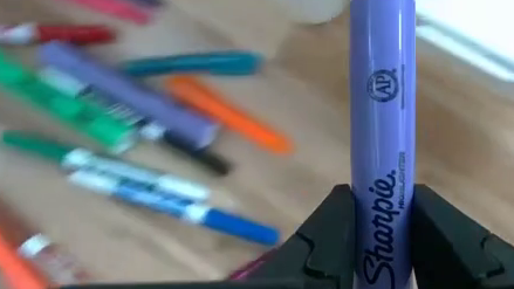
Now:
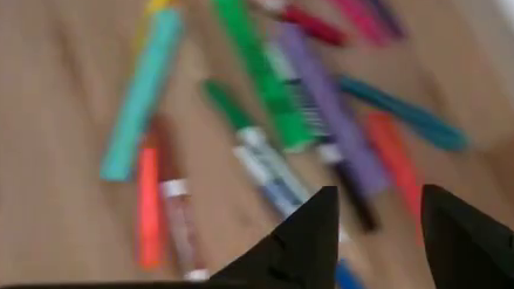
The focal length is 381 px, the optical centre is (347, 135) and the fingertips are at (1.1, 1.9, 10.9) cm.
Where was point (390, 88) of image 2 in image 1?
[175, 50]
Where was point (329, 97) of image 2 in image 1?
[125, 86]
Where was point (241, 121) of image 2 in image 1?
[58, 151]
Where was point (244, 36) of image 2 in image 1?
[13, 76]
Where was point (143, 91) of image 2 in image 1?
out of view
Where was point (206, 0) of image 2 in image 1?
out of view
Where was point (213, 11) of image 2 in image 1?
out of view
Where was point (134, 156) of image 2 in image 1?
out of view
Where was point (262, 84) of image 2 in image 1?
[56, 108]
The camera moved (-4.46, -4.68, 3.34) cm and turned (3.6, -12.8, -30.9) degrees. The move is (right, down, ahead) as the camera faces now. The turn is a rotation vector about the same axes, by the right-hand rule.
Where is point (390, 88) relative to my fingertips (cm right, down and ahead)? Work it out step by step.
Match in image 1: (175, 50)
Lens distortion: small
Corrected for the turn = (175, 50) rotated by (-3.6, 12.8, 30.9) degrees = (323, 29)
Shift in x = 323 - 390 = -67 px
Pixels from centre = 323 - 347 = -24 px
Depth = (focal length × move right - pixels from centre × move ahead) / shift = (381 × (-4.46) - (-24) × 3.34) / (-67) = (-1699.26 - (-80.16)) / (-67) = -1619.1 / (-67) = 24.2 cm
Right of the camera = (x - centre x) × depth / focal length = (390 - 347) × 24.2 / 381 = 2.7 cm
Down from the camera = (y - centre y) × depth / focal length = (88 - 135) × 24.2 / 381 = -3.0 cm
From the fingertips = (right, down, depth) - fingertips = (2.7, -3.0, 24.2) - (1.1, 1.9, 10.9) = (1.6, -4.9, 13.3) cm
Would closing now pinch that exact spot? no
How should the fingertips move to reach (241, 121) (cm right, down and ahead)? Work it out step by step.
Match in image 1: (58, 151)
Lens distortion: small
Corrected for the turn = (58, 151) rotated by (-3.6, 12.8, 30.9) degrees = (194, 60)
Shift in y = 60 - 121 = -61 px
Pixels from centre = 60 - 135 = -75 px
Depth = (focal length × move down - pixels from centre × move ahead) / shift = (381 × (-4.68) - (-75) × 3.34) / (-61) = (-1783.08 - (-250.5)) / (-61) = -1532.58 / (-61) = 25.1 cm
Right of the camera = (x - centre x) × depth / focal length = (241 - 347) × 25.1 / 381 = -7.0 cm
Down from the camera = (y - centre y) × depth / focal length = (121 - 135) × 25.1 / 381 = -0.9 cm
From the fingertips = (right, down, depth) - fingertips = (-7.0, -0.9, 25.1) - (1.1, 1.9, 10.9) = (-8.1, -2.8, 14.2) cm
Would closing now pinch that exact spot? no
